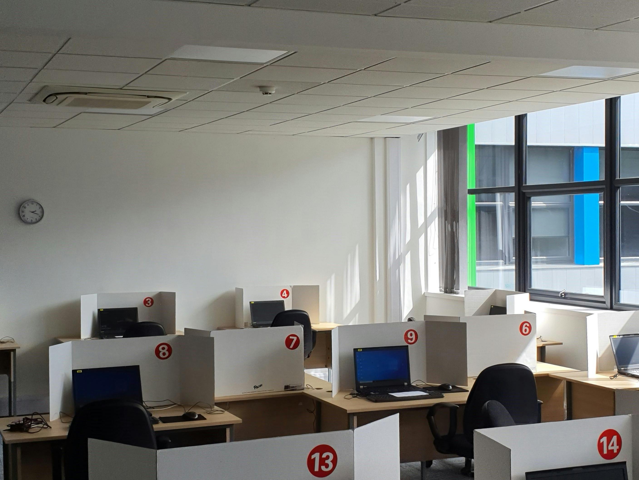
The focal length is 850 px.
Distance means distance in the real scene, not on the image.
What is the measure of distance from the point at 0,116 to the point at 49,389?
326 centimetres

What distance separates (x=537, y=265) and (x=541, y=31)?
4833mm

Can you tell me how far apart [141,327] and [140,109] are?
189 centimetres

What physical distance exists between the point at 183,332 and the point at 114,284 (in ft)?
2.95

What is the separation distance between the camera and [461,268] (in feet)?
31.9

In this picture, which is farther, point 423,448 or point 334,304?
point 334,304

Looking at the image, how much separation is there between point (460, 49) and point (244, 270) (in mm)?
5060

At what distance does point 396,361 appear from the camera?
5.72m

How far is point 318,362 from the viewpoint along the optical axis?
29.4 feet

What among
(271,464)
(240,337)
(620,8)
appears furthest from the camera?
(240,337)

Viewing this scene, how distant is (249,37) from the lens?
4.09 meters

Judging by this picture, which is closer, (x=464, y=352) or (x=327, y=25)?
(x=327, y=25)

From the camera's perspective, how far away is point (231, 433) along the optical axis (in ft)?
15.9

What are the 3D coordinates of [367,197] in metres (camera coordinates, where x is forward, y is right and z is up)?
(9.69, 0.55, 0.48)

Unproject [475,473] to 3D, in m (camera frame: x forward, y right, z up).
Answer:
(2.66, 0.49, -0.73)

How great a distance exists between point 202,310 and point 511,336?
3776mm

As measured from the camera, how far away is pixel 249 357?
18.2 feet

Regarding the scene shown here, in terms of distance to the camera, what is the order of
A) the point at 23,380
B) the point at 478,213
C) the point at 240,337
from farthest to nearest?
1. the point at 478,213
2. the point at 23,380
3. the point at 240,337

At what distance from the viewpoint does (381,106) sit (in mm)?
7029

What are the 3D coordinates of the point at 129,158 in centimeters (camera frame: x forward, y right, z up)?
(861, -192, 82)

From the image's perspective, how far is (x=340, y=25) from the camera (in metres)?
4.25

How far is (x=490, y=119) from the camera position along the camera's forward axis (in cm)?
793

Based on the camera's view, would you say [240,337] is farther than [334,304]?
No
